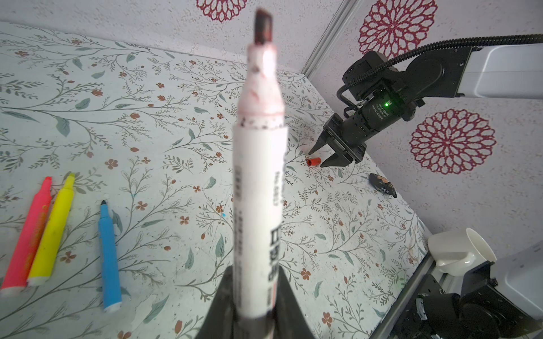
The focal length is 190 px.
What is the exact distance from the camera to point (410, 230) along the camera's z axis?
512 mm

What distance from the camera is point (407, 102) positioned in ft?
0.976

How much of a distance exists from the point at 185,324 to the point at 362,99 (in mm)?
426

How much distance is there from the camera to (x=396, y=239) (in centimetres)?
46.6

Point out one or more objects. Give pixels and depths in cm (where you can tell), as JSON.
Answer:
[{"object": "blue pen", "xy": [109, 255], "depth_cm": 22.0}, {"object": "red cap", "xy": [314, 162], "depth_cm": 48.5}, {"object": "pink pen", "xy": [27, 234]}, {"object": "yellow pen", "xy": [53, 226], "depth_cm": 21.2}]

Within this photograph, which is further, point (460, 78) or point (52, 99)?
point (52, 99)

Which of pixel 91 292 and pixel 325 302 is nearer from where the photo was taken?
pixel 91 292

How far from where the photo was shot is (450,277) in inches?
18.24

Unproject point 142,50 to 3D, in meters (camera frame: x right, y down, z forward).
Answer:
(-0.273, -0.266, 0.462)

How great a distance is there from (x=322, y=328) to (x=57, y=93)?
0.545 metres

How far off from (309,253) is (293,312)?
0.309 m

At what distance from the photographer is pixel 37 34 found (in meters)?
0.359

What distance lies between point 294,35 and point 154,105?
0.580 m

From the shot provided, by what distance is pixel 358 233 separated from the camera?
0.425m

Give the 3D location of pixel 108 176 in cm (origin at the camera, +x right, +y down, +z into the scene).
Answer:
(-21.3, 1.3, 27.7)

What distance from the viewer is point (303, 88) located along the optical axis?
0.736 metres

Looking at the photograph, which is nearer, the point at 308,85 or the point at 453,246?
the point at 453,246

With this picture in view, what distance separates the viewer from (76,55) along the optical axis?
371mm
